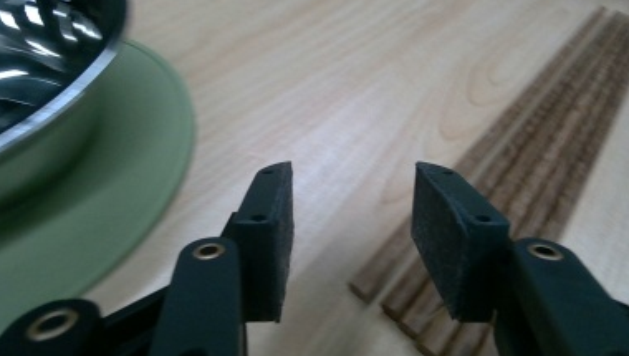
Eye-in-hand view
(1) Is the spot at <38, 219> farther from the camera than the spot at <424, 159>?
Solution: No
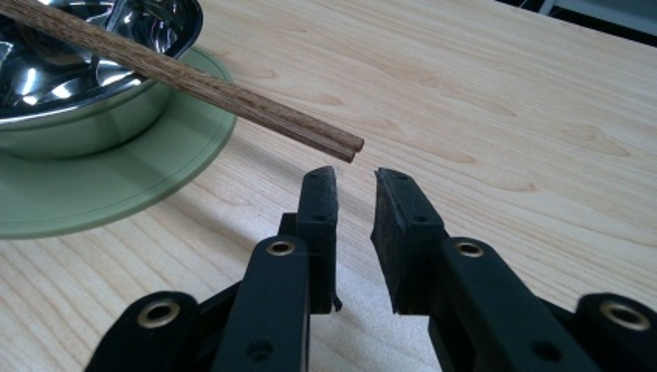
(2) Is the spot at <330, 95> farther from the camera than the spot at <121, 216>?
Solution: Yes
